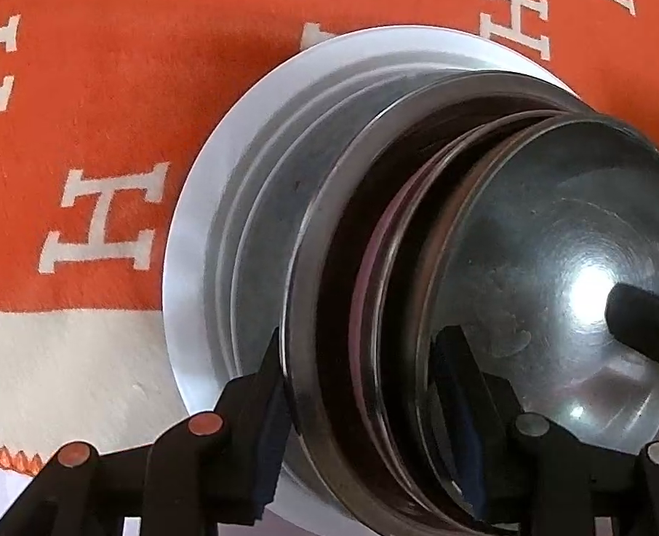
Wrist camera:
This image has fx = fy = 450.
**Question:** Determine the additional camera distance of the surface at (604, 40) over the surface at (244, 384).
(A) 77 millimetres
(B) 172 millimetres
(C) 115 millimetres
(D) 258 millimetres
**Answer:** C

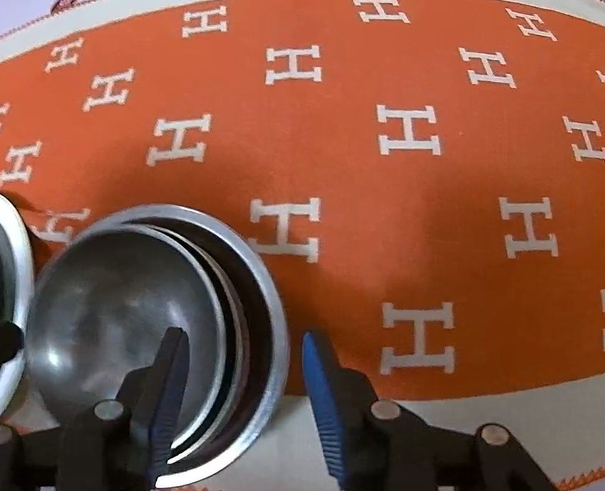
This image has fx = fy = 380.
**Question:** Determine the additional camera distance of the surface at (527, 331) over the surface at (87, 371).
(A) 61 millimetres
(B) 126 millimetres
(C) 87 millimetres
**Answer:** A

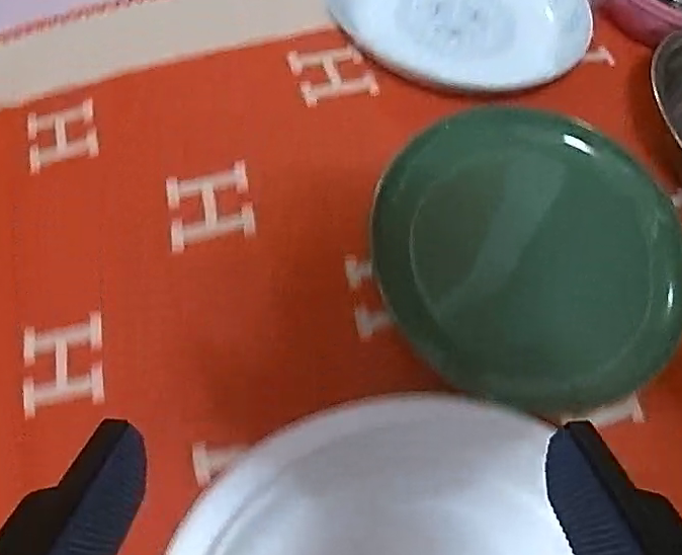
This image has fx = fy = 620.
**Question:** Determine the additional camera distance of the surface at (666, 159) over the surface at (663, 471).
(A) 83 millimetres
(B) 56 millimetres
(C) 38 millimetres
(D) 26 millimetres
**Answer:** A

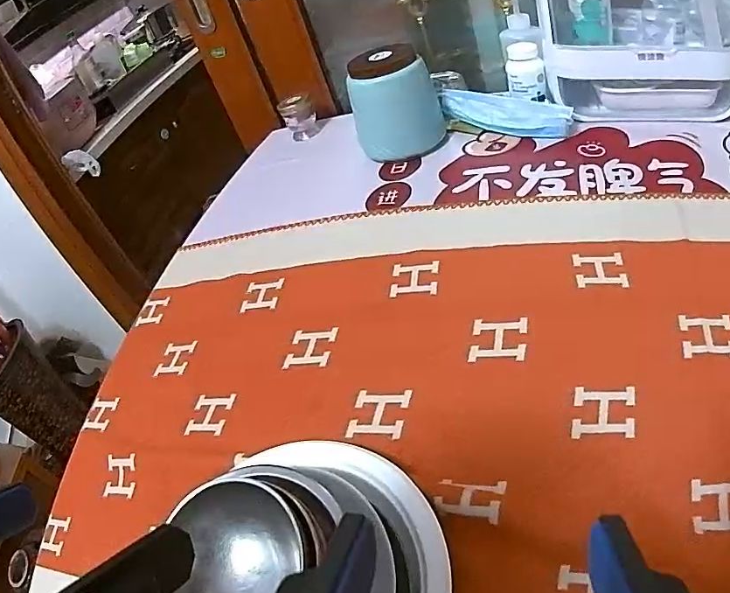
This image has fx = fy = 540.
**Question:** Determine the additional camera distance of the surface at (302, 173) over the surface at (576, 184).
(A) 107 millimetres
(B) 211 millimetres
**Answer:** B

